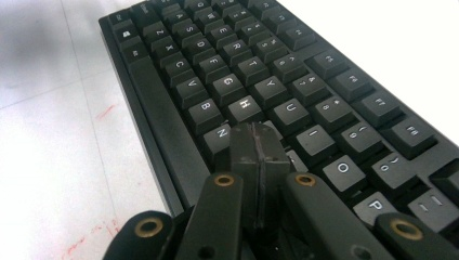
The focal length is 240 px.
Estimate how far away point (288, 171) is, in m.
0.08
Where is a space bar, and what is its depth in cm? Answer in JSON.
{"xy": [185, 165], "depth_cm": 11.1}
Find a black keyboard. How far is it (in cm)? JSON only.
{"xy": [223, 64], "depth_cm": 14.1}
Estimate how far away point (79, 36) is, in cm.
19.5
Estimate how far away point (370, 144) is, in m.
0.11
